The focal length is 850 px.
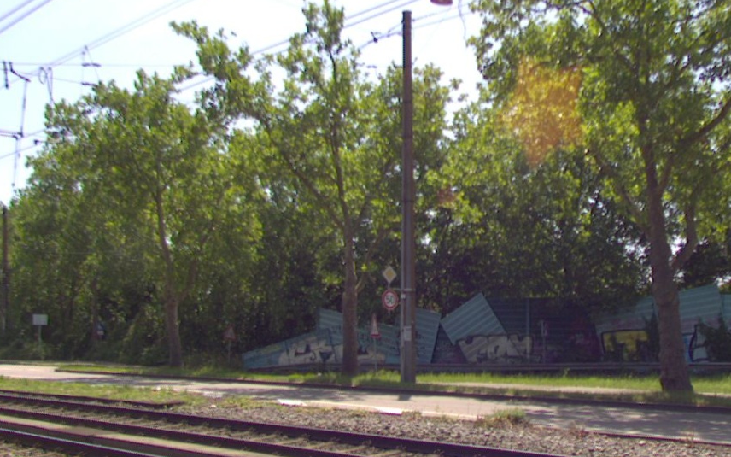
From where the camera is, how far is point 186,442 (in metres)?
12.0

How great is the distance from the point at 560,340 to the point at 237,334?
2185 centimetres

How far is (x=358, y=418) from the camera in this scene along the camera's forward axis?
1703 centimetres

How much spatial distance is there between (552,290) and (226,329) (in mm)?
20935

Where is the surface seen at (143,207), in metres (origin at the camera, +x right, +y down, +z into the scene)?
(-8.66, -0.69, 34.64)

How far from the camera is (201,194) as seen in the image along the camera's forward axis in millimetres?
33776

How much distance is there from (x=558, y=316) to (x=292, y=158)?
1968 centimetres

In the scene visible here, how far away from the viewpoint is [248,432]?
13529 mm

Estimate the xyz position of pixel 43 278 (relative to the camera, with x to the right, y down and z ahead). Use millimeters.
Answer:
(-27026, 4328, 74623)

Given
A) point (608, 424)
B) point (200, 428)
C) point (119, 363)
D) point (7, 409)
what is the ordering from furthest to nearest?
point (119, 363), point (7, 409), point (608, 424), point (200, 428)

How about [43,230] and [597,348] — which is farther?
[43,230]

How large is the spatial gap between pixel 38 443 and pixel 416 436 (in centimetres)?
568

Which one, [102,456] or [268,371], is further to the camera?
[268,371]

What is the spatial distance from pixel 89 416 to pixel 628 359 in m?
32.0

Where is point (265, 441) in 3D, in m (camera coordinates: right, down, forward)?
(-1.55, 3.19, 13.09)

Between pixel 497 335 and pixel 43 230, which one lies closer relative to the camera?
pixel 497 335

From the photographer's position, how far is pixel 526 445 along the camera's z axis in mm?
11102

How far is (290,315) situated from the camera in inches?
2165

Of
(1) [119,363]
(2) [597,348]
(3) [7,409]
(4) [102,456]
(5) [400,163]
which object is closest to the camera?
(4) [102,456]

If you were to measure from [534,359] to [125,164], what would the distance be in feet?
75.2

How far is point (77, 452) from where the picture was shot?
11037 millimetres

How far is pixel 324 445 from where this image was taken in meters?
12.1

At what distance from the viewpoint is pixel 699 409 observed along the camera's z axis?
17787 millimetres
